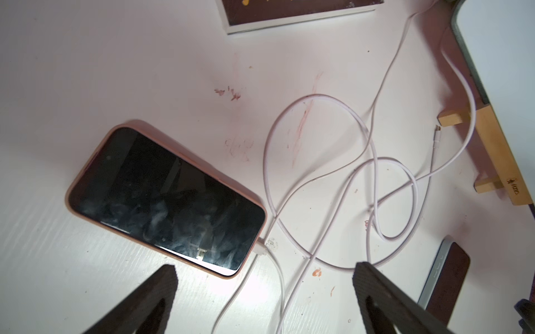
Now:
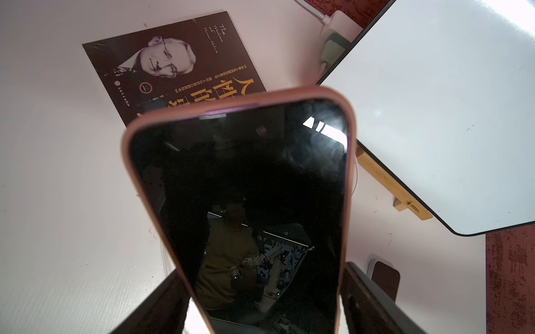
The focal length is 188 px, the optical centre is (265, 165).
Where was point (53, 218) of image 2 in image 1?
[106, 92]
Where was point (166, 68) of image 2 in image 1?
out of view
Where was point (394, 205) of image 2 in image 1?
[475, 185]
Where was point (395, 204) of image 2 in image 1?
[477, 184]
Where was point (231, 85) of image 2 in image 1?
out of view
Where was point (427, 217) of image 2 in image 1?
[524, 201]
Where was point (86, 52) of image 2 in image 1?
out of view
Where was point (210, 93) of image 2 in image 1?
out of view
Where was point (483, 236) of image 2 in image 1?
out of view
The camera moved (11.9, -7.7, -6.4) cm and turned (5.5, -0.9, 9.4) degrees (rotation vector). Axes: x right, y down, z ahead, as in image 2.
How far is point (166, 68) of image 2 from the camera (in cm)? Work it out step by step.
In image 1: out of view, so can't triangulate
Depth ≈ 27.0 cm
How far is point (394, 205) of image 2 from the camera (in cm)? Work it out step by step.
In image 1: (475, 185)
Lens distortion: small
With the camera's turn undone = (475, 185) rotated by (-5.5, 0.9, -9.4) degrees = (485, 168)
Shift in x = 485 − 394 = 91 px
Pixels from centre = 485 − 265 = 220 px
Depth = (focal length × move right − pixels from centre × move ahead) ÷ shift = (188 × 11.9 − 220 × (-6.4)) ÷ 91 = (2237.2 − (-1408)) ÷ 91 = 3645.2 ÷ 91 = 40.1 cm
